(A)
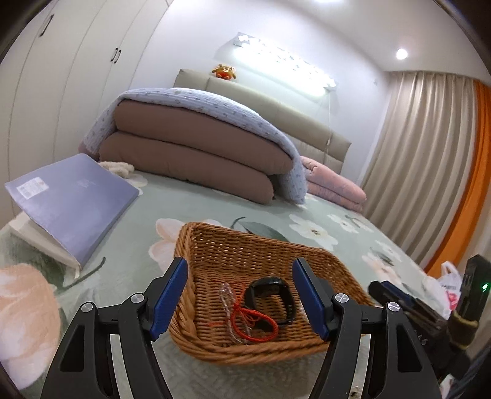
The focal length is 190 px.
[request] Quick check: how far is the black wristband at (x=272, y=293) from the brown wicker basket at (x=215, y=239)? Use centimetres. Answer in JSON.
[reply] {"estimate_cm": 11}
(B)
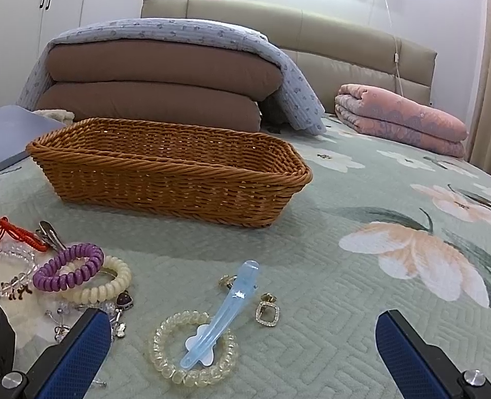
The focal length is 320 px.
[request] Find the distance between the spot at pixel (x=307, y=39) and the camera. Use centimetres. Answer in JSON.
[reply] {"estimate_cm": 166}
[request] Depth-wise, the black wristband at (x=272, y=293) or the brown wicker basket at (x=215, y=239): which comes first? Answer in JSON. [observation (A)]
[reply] {"estimate": "black wristband"}
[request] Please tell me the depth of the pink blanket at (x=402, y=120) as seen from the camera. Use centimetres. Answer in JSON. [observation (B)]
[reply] {"estimate_cm": 125}
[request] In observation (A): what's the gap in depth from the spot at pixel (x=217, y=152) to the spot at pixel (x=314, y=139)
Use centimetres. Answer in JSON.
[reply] {"estimate_cm": 112}
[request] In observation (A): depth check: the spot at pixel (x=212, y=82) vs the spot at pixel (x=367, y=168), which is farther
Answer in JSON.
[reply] {"estimate": "spot at pixel (x=367, y=168)"}
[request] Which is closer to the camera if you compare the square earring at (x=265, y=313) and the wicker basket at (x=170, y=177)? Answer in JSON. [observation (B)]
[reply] {"estimate": "square earring"}
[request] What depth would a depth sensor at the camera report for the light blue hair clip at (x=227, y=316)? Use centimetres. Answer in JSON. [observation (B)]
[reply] {"estimate_cm": 17}
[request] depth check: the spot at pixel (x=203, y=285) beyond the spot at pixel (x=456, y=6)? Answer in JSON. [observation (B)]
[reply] {"estimate": false}
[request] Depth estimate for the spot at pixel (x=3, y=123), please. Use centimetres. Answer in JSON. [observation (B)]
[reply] {"estimate_cm": 44}
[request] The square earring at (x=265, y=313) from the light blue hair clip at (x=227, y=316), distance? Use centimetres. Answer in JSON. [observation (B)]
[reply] {"estimate_cm": 4}
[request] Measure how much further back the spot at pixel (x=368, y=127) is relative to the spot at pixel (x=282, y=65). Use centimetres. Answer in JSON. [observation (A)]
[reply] {"estimate_cm": 36}
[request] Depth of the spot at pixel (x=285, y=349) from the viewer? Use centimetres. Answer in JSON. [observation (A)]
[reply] {"estimate_cm": 13}
